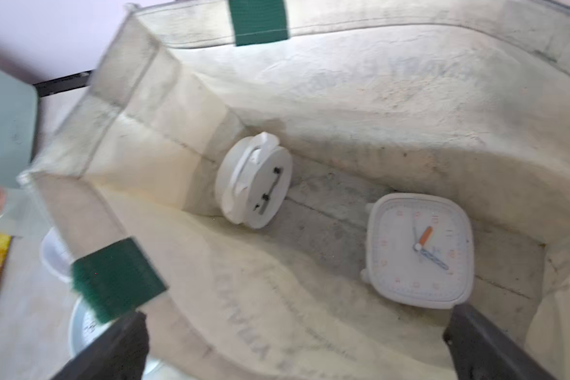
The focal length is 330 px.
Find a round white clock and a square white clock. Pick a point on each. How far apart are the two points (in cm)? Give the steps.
Round white clock: pixel (254, 181), depth ≈ 32.0 cm
Square white clock: pixel (421, 249), depth ≈ 29.9 cm
Difference across the image ≈ 16.6 cm
Depth difference = 32.0 - 29.9 = 2.1 cm
Straight-line distance = sqrt(difference across the image^2 + depth difference^2) = sqrt(16.6^2 + 2.1^2) = 16.7 cm
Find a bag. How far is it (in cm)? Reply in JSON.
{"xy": [399, 14], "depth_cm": 19.9}
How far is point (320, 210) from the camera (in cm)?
37.6
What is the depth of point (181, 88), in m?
0.28
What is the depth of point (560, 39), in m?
0.15
